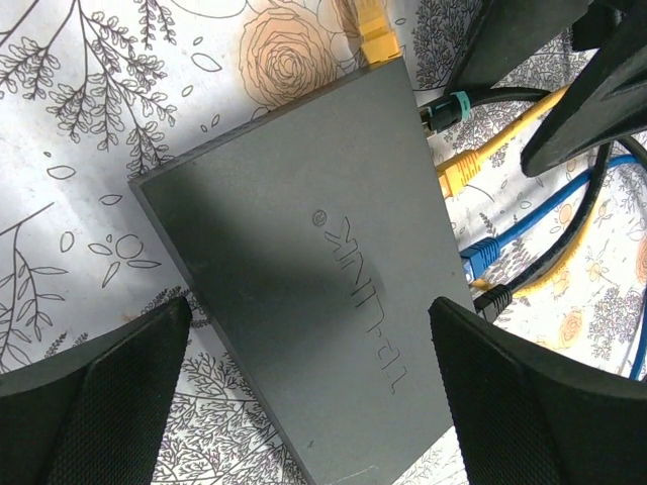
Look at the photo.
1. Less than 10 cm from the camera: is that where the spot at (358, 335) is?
No.
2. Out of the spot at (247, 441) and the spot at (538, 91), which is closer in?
The spot at (247, 441).
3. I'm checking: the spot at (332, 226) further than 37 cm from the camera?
No.
